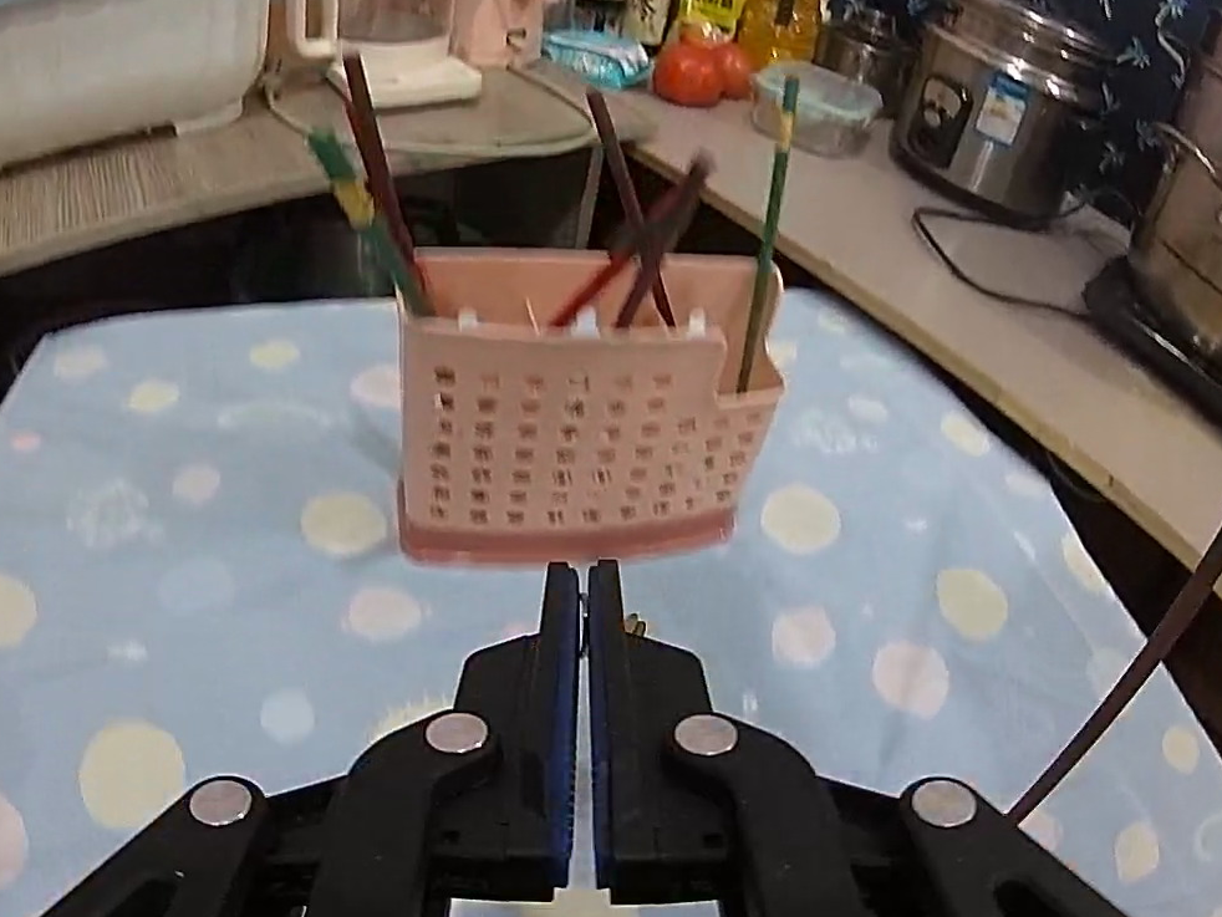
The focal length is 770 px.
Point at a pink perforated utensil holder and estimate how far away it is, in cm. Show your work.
Pixel: (543, 448)
Edge pixels: (403, 406), (776, 409)
Size in pixels = sqrt((776 - 403)**2 + (409 - 406)**2) = 373 px
Real size ~ 18.0 cm
Depth = focal length * real size / size in pixels = 770 * 18.0 / 373 = 37.2 cm
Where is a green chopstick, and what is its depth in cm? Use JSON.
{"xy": [349, 190], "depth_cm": 23.1}
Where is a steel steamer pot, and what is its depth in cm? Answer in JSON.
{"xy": [1213, 251], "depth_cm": 52.1}
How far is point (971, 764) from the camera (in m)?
0.322
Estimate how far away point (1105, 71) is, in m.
0.702
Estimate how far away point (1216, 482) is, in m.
0.497
